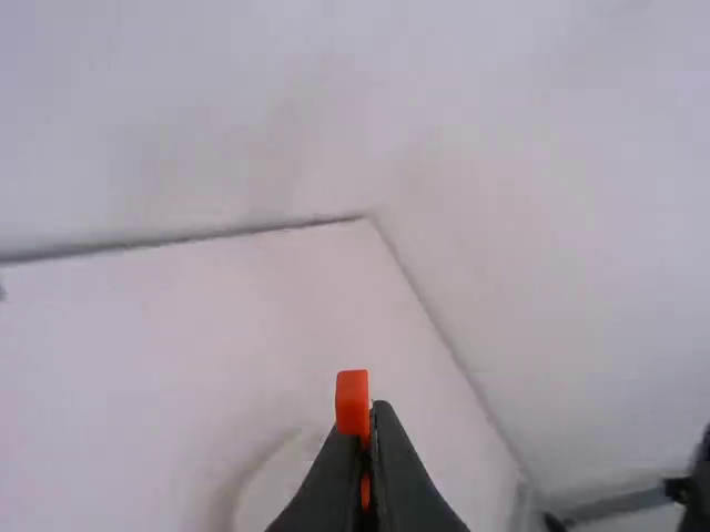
The estimated depth of the spot at pixel (447, 375) from the camera is 93 cm.
The spot at pixel (265, 218) sits deeper in the scene than the spot at pixel (179, 164), by 25 cm.
Seen from the camera, the spot at pixel (134, 468) lies at a depth of 37 cm.
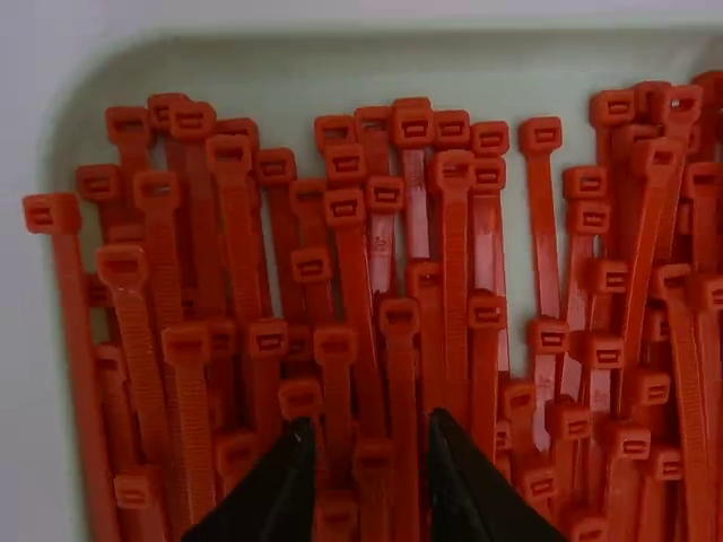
The estimated depth of the spot at pixel (166, 277) from the camera is 10 cm.
Seen from the camera, the spot at pixel (88, 459) lies at a depth of 10 cm.
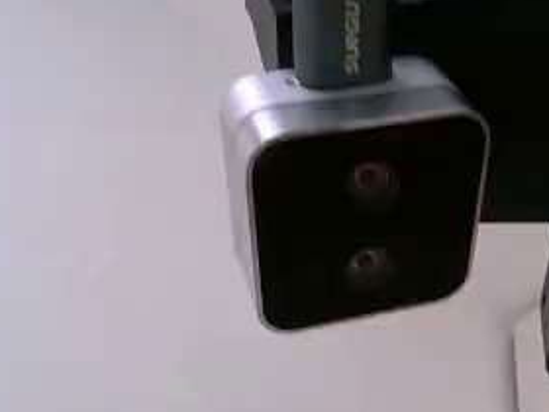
The estimated depth of the spot at pixel (183, 220) from the camera is 68 cm.
Seen from the camera, the spot at pixel (395, 342) lies at a depth of 77 cm.
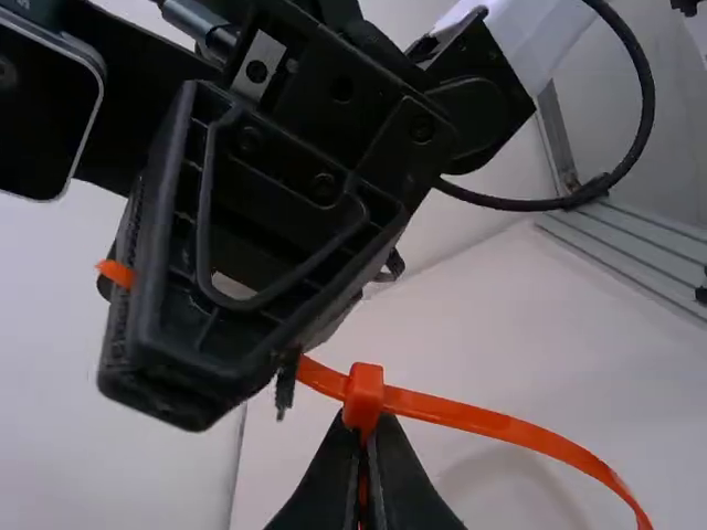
The estimated depth of the spot at pixel (662, 186) from the camera is 97 cm.
Seen from the camera, the spot at pixel (20, 284) lies at a depth of 50 cm.
